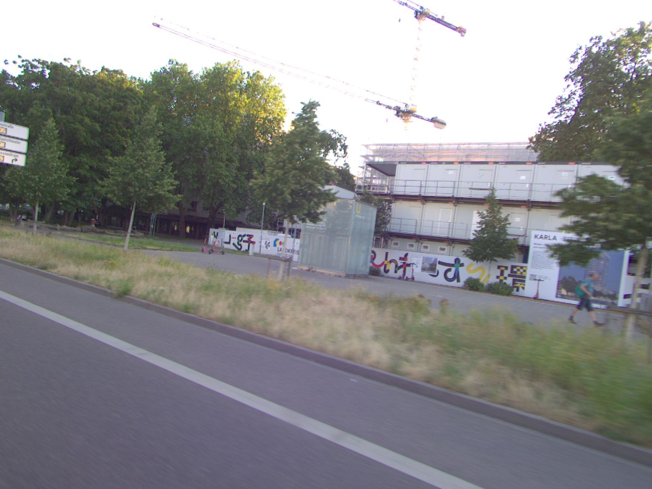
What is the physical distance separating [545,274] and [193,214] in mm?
65208

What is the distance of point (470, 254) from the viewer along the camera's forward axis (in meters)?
28.8

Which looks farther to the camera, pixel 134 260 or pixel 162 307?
pixel 134 260

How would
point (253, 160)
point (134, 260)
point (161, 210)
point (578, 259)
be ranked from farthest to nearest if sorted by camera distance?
point (253, 160) → point (161, 210) → point (134, 260) → point (578, 259)

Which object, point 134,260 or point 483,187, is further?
point 483,187

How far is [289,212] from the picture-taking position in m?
12.4

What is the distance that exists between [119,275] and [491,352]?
913 centimetres

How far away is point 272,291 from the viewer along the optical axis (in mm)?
8988

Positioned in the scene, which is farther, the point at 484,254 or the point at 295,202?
the point at 484,254

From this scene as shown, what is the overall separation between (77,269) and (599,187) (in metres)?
13.2

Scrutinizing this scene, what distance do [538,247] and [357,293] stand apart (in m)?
17.7

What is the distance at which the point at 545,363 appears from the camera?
5602 mm

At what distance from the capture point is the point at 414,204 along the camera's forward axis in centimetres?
3127

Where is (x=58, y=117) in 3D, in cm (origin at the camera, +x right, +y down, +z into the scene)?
(-2341, -1071, 3553)

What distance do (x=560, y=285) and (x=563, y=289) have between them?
0.25 meters

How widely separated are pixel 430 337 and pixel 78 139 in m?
40.1

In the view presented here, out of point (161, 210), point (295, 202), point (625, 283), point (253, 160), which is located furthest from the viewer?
point (253, 160)

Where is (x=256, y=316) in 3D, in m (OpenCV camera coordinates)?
(-1.29, 1.26, 7.37)

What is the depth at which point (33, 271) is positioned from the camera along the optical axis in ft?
35.7

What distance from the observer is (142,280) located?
1002cm

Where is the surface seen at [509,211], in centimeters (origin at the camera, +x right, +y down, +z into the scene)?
(1261, -217, 2760)

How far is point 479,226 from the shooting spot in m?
28.6

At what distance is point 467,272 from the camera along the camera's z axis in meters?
27.2
